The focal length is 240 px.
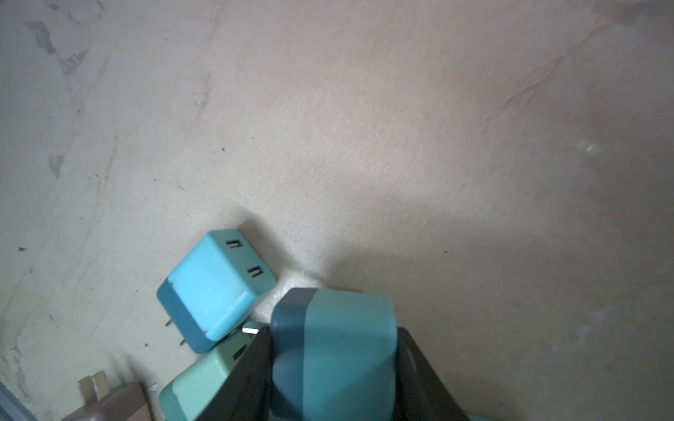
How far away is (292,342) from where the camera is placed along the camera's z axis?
0.075 meters

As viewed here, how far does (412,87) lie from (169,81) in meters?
0.153

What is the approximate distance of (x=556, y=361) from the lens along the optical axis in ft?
0.338

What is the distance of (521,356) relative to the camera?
4.18 inches

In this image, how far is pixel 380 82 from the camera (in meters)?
0.122

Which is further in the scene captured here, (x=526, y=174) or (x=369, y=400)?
(x=526, y=174)

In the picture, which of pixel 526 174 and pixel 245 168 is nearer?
pixel 526 174

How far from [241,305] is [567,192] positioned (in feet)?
0.506

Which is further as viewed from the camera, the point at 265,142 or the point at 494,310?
the point at 265,142

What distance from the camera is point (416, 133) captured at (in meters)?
0.117

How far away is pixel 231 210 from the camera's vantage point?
142 millimetres

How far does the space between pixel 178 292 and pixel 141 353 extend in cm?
8.2

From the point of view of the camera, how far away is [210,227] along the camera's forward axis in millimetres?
146

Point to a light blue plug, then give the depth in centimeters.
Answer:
(347, 320), 7.6 centimeters

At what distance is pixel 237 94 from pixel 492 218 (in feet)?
0.495

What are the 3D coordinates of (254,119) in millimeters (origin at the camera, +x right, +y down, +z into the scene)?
(-46, -49, 139)

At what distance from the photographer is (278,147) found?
0.444 feet

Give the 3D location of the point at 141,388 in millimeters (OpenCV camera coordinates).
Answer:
(-125, 110, 154)
